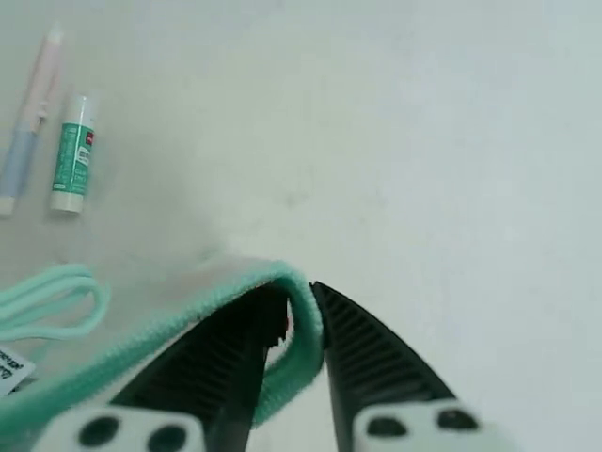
In camera coordinates, the point at [236, 111] has a depth of 0.30 meters.
The distance from the camera to the point at [548, 330] is 0.32 meters.
The image puts the point at [557, 47] at a depth of 0.32 meters.
The distance between the lens and the point at [528, 34] is 0.32 meters.
Given the point at [48, 320] and the point at [552, 283], the farther one from the lens is the point at [552, 283].
